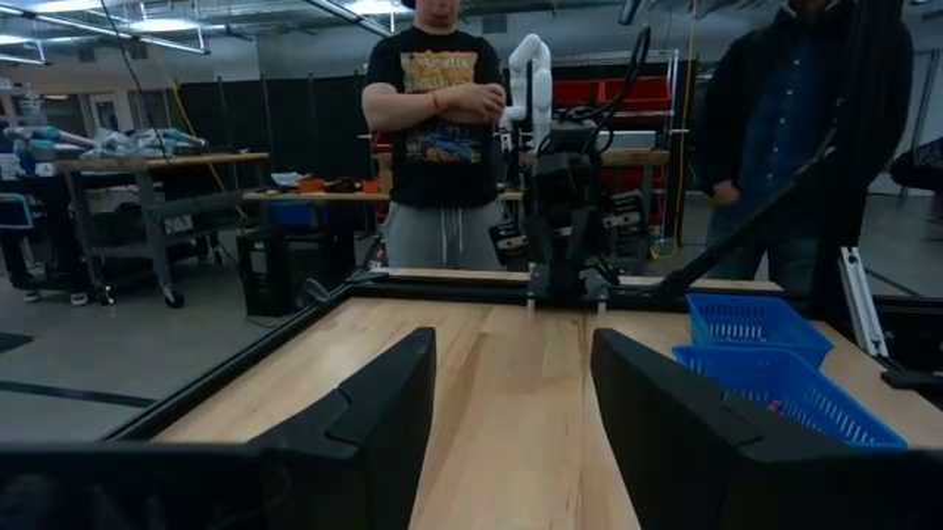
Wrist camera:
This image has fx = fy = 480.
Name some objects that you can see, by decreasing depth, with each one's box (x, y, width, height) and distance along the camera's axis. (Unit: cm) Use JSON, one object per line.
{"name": "blue plastic basket", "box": [265, 200, 49, 27], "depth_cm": 336.9}
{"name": "orange object", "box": [298, 178, 26, 16], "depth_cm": 303.5}
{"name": "wooden workbench", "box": [55, 153, 215, 21], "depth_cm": 296.3}
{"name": "blue plastic basket", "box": [687, 294, 147, 76], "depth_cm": 60.2}
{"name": "wooden workbench", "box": [158, 299, 785, 231], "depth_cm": 42.2}
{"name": "blue plastic basket", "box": [673, 346, 233, 103], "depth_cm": 42.1}

